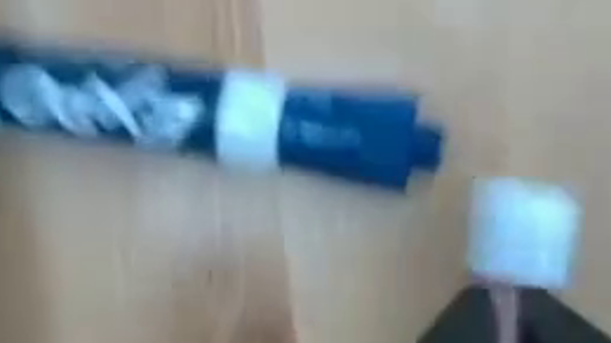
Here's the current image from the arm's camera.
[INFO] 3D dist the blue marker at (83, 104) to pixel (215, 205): 1.2 inches.
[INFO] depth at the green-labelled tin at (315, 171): No green-labelled tin in view.
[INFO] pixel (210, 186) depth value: 6.0 inches.
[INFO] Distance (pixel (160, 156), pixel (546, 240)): 3.0 inches.
